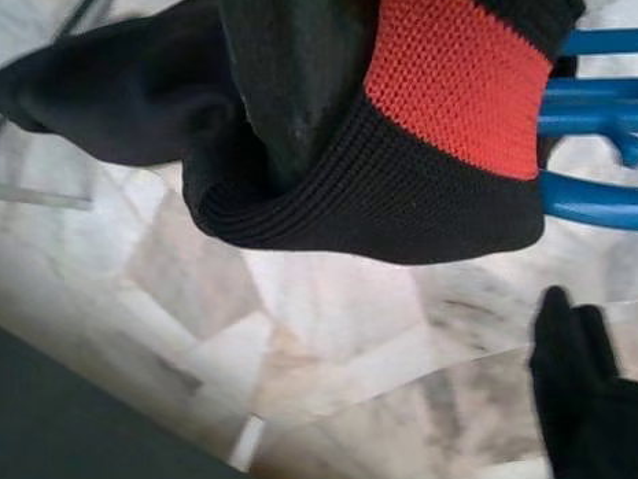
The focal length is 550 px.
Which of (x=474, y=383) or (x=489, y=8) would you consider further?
(x=474, y=383)

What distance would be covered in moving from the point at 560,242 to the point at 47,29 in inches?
35.67

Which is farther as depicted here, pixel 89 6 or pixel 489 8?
pixel 89 6

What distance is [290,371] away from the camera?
114.7cm

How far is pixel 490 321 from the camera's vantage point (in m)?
0.992

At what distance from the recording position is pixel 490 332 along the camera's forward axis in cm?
100.4

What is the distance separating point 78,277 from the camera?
1157mm

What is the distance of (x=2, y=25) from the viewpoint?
932 millimetres

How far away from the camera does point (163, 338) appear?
1184mm

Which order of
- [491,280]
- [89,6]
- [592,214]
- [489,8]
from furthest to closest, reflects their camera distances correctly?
[491,280], [89,6], [592,214], [489,8]

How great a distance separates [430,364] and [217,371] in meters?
0.459

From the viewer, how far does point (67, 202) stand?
991mm

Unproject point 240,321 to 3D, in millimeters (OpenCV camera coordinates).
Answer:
(-157, 166, 1113)

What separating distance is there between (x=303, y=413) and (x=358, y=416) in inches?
4.81

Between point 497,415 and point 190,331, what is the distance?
0.654 metres

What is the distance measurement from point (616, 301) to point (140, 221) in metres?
0.876

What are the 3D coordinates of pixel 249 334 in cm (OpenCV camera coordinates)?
(-14.2, 19.3, 112.4)

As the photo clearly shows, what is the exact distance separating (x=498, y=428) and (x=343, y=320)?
0.400m

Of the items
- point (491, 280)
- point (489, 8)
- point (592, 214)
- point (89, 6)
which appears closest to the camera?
point (489, 8)

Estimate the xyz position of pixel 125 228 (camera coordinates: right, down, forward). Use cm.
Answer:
(-37.2, -2.1, 107.2)

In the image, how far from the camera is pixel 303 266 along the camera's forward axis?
3.356 ft

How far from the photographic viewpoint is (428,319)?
3.335 ft

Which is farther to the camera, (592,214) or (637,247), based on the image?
(637,247)
